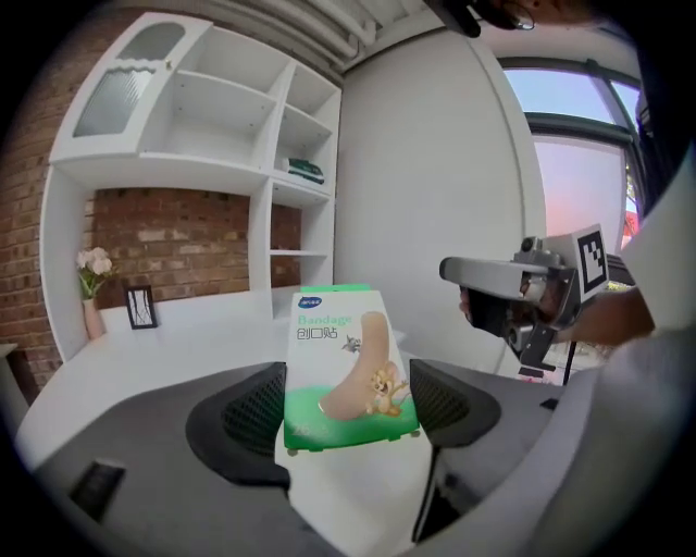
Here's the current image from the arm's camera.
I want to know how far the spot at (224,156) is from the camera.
The spot at (224,156) sits 51.3 centimeters from the camera.

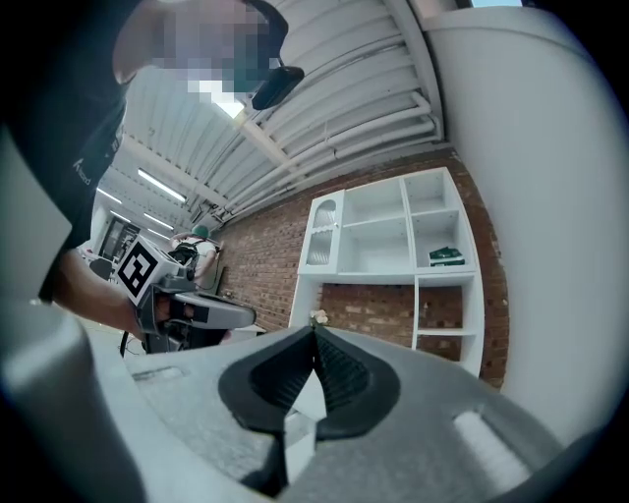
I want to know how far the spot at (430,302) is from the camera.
The spot at (430,302) sits 75.3 centimeters from the camera.

